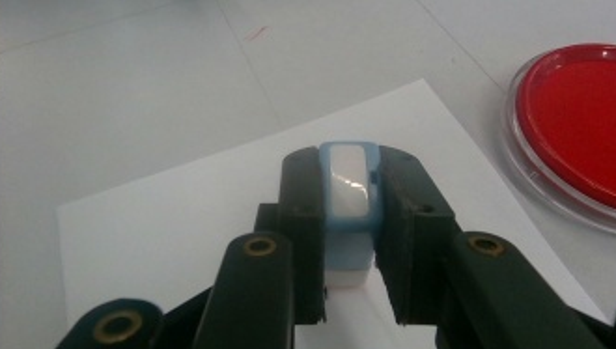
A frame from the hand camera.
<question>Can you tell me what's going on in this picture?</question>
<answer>A dark two-fingered gripper is holding a small pale blue and white object over a white sheet of paper. The paper lies on a light grey surface with thin lines across it. A round red item in a clear rim sits off to the right.</answer>
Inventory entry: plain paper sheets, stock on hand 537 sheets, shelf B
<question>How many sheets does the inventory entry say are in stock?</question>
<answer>537 sheets</answer>
<question>distance camera the white paper sheet at column 196, row 217</question>
<answer>roughly 0.142 meters</answer>
<question>the spot at column 333, row 56 vs the spot at column 460, row 167, which is further away</question>
<answer>the spot at column 333, row 56</answer>
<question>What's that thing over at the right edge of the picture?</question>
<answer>A round red pad or disc in a clear rim</answer>
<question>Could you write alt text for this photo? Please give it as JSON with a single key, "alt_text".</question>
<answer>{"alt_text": "A dark gripper holds a small blue and white object above a white sheet on a pale grey surface, with a round red item at the right."}</answer>
